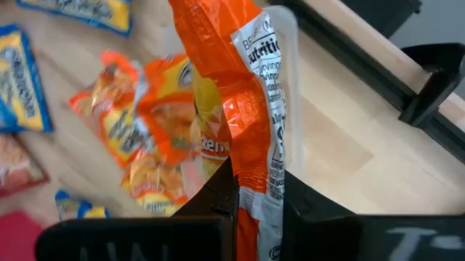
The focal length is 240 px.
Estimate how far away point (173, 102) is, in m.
0.20
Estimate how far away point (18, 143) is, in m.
0.38
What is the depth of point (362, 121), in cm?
26.5
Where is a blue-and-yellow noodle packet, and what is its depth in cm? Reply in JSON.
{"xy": [23, 106], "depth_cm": 33.4}
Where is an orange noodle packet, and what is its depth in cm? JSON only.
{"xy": [228, 35], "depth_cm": 7.6}
